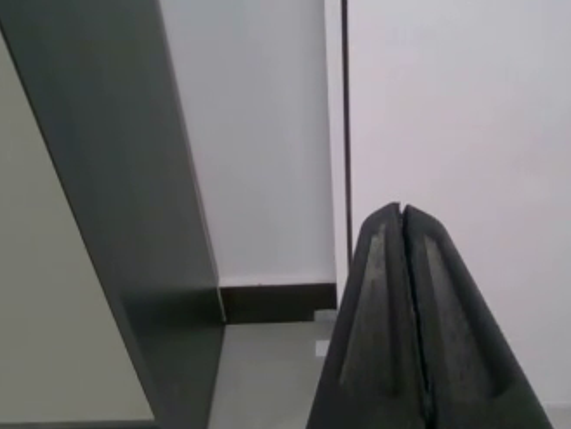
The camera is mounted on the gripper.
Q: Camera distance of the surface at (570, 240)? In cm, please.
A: Maybe 42.2 cm.
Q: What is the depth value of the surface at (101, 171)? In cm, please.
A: The depth is 45.7 cm.
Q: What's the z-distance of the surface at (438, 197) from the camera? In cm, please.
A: Its depth is about 40.5 cm.
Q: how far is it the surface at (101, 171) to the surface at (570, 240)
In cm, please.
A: About 36.1 cm.
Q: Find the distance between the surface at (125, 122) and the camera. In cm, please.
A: Maybe 51.0 cm.
